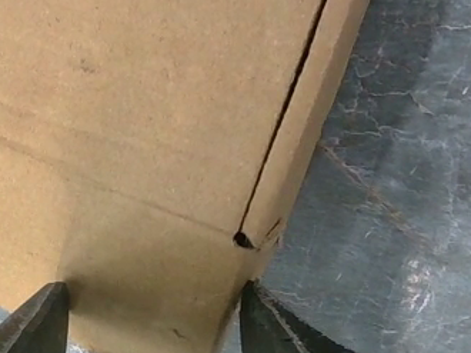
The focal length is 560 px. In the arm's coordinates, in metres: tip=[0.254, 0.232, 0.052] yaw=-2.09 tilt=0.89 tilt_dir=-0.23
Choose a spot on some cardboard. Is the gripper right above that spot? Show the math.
Cardboard: pixel (30, 86)
Going straight down, the gripper lands at: (151, 297)
Gap right in the picture ~ -0.027 m
Gap up in the picture ~ 0.055 m
Picture right, in the arm's axes = (cos(yaw), sin(yaw)) = (cos(-2.09), sin(-2.09)) = (-0.496, -0.868)
Picture up, in the arm's axes = (-sin(yaw), cos(yaw)) = (0.868, -0.496)
Move = gap right * picture right + gap up * picture up = -0.027 * (-0.496, -0.868) + 0.055 * (0.868, -0.496) = (0.061, -0.004) m
Target = tip + move = (0.254, 0.232) + (0.061, -0.004) = (0.315, 0.228) m
Distance to move = sqrt(0.061**2 + (-0.004)**2) = 0.061 m
Lined up (within 0.02 m)? 0.061 >= 0.02, so no
